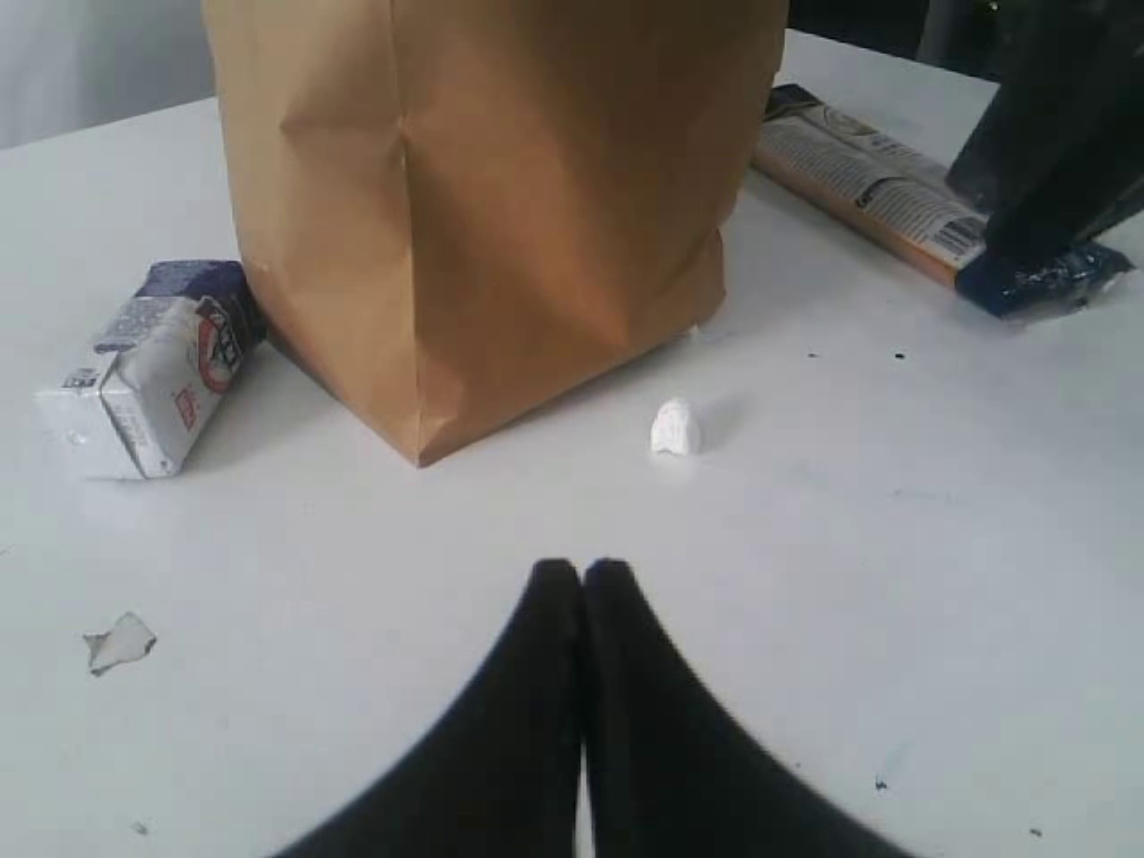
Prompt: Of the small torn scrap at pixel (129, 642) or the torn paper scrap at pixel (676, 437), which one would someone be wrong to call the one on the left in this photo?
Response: the torn paper scrap

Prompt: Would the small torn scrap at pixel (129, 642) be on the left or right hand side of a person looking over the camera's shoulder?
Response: left

